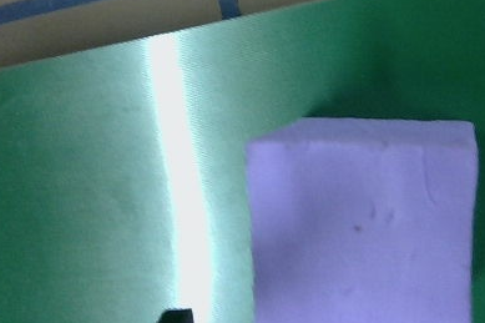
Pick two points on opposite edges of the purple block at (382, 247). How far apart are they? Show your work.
True size: about 6.1 cm
Edge pixels: (252, 243), (472, 251)
Size in the image = sqrt((472 - 252)^2 + (251 - 243)^2) = 220 px
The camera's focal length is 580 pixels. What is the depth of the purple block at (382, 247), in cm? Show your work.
Distance from the camera = focal length * true size / size in the image = 580 * 6.1 / 220 = 16.1 cm
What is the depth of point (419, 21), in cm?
19.7
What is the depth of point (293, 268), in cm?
16.2
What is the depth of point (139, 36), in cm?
30.0
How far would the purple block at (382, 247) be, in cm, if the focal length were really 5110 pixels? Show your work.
Distance from the camera = focal length * true size / size in the image = 5110 * 6.1 / 220 = 141.7 cm
